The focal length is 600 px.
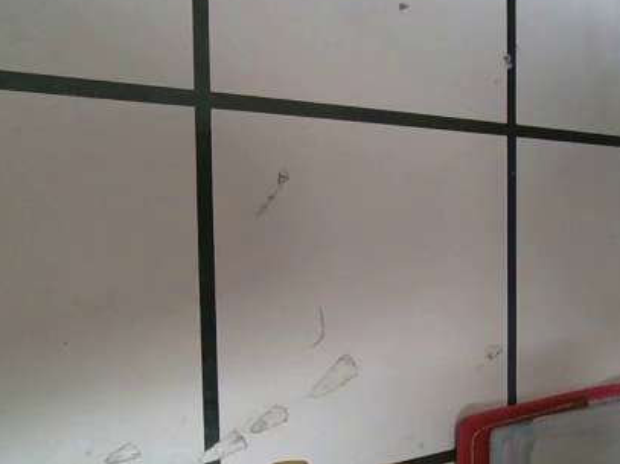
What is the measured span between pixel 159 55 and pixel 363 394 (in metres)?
0.10

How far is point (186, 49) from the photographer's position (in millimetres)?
144

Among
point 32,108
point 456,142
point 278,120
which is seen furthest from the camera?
point 456,142

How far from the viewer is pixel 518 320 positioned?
191 millimetres

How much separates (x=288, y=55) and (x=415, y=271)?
0.224ft

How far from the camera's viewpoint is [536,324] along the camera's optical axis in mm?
195

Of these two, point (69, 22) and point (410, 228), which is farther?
point (410, 228)

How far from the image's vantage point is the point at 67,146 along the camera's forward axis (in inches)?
5.19

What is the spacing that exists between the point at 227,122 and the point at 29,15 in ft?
0.15

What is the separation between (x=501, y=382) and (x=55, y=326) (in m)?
0.13

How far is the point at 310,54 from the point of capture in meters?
0.16

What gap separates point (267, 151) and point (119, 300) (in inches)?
1.99

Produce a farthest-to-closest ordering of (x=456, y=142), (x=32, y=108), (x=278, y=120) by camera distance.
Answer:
1. (x=456, y=142)
2. (x=278, y=120)
3. (x=32, y=108)

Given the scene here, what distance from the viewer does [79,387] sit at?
0.431 feet

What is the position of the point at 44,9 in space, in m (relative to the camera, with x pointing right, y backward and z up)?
(-0.055, -0.131, 0.046)

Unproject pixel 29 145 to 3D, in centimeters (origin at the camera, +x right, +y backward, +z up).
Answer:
(-5.8, -12.9, 1.8)

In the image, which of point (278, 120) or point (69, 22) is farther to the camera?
point (278, 120)

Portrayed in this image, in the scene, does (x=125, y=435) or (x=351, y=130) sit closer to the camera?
(x=125, y=435)

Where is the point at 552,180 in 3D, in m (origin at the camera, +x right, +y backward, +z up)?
(0.081, -0.198, 0.017)

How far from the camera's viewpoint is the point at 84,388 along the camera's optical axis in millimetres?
132

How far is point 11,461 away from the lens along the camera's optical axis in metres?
0.12

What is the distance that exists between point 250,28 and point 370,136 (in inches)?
1.65

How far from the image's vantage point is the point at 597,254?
0.685ft
